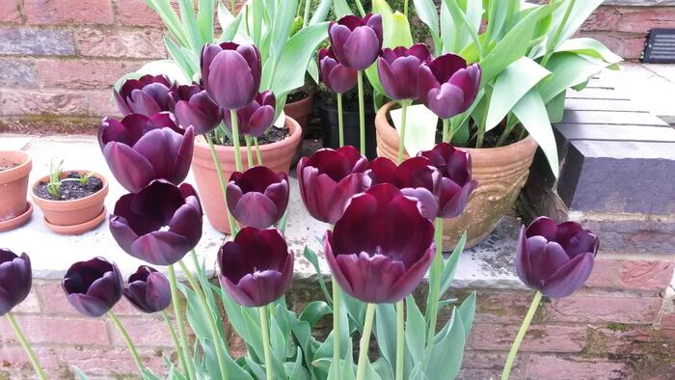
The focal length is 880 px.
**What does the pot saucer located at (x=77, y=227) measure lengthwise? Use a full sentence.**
Based on the photo, the length of the pot saucer located at (x=77, y=227) is estimated at 0.11 m.

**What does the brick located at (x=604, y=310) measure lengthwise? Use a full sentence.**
Based on the photo, the length of the brick located at (x=604, y=310) is estimated at 0.22 m.

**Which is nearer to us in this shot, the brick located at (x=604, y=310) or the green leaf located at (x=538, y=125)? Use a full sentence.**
Looking at the brick located at (x=604, y=310) and the green leaf located at (x=538, y=125), the camera sits closer to the green leaf.

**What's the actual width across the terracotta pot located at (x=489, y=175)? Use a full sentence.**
The physical width of the terracotta pot located at (x=489, y=175) comes out to 0.27 m.

